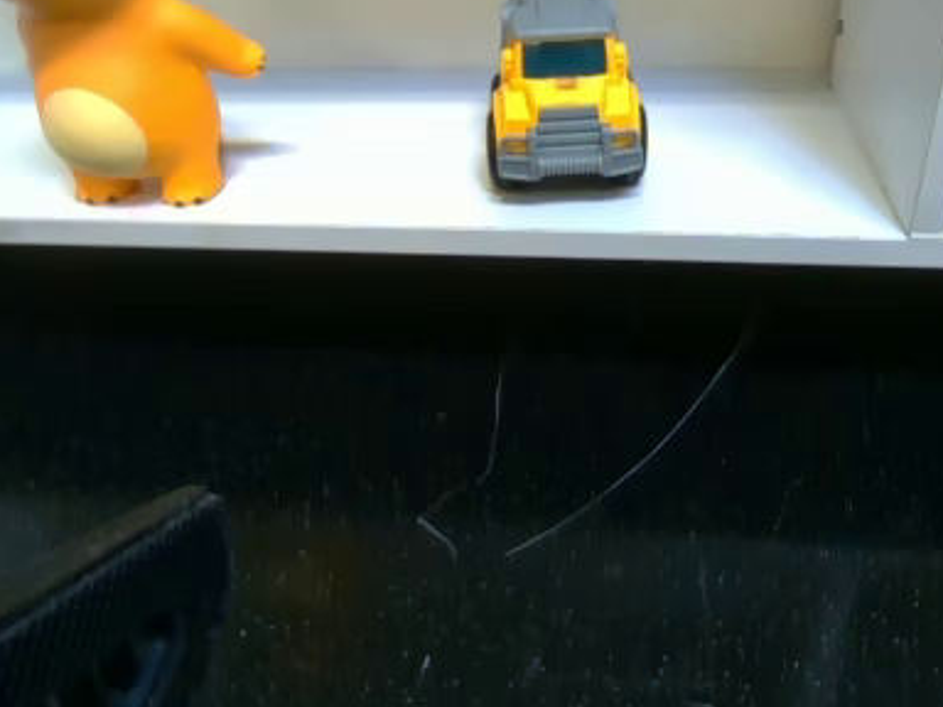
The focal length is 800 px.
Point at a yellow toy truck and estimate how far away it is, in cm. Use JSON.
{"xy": [566, 121], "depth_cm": 29.6}
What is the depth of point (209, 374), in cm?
38.1
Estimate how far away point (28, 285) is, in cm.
45.8
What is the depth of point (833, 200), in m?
0.311
